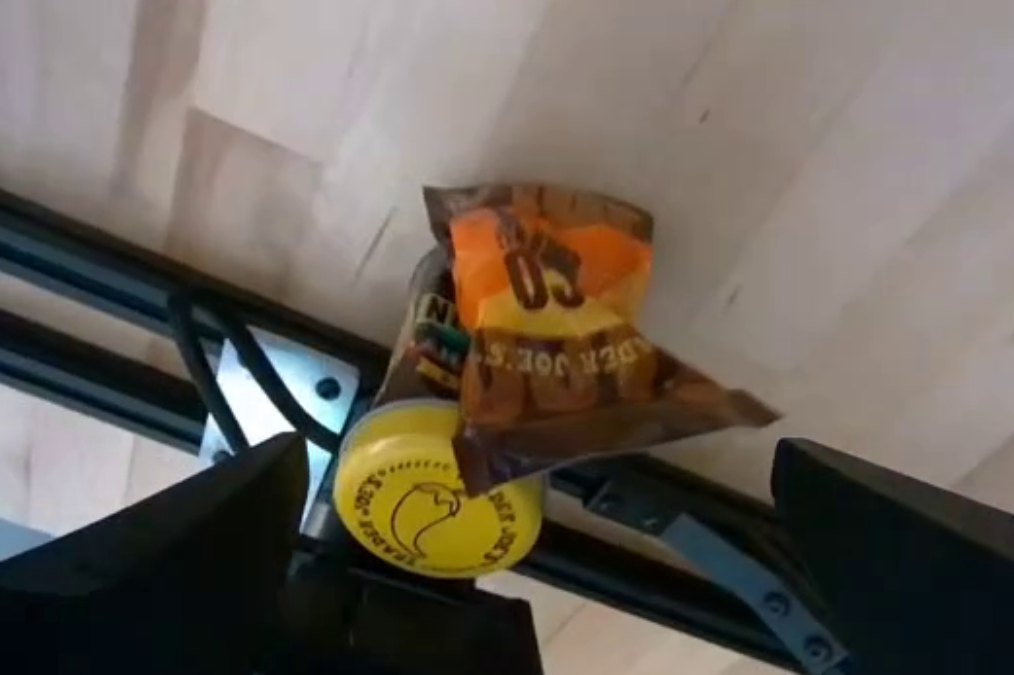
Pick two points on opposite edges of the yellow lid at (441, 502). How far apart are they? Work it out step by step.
True size ≈ 4.7 cm
Endpoints: (355, 426), (511, 564)
Apparent size = √((511 − 355)² + (564 − 426)²) = 208 px
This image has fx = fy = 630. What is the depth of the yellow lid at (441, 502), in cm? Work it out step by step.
Depth = focal length × true size ÷ apparent size = 630 × 4.7 ÷ 208 = 14.2 cm
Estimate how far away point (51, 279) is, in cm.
22.5
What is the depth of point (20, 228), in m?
0.218
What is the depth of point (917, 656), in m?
0.075
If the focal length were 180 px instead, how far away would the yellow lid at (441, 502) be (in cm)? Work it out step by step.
Depth = focal length × true size ÷ apparent size = 180 × 4.7 ÷ 208 = 4.1 cm
